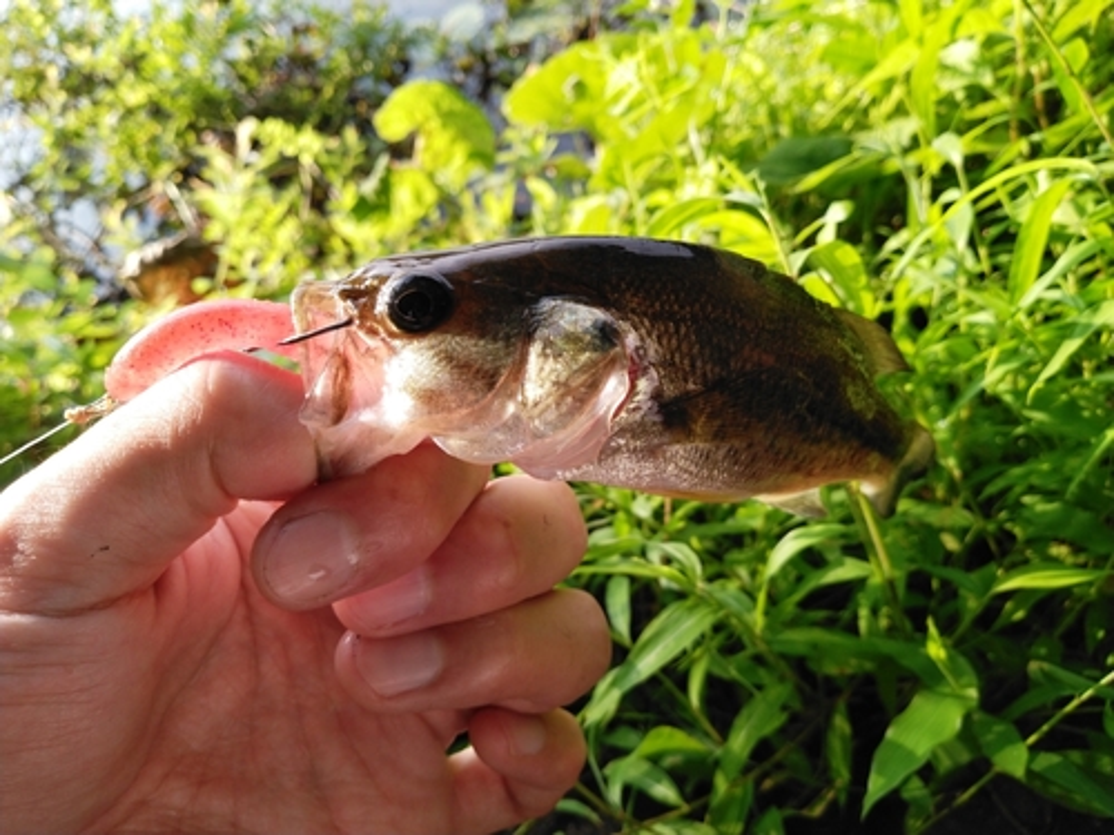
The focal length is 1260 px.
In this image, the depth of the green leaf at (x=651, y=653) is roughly 16 in.
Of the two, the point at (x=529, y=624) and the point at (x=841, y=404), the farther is the point at (x=529, y=624).
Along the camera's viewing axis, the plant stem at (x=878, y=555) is 16 in out.
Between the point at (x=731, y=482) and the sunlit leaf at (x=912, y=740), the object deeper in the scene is the sunlit leaf at (x=912, y=740).
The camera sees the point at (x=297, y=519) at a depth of 13 in.
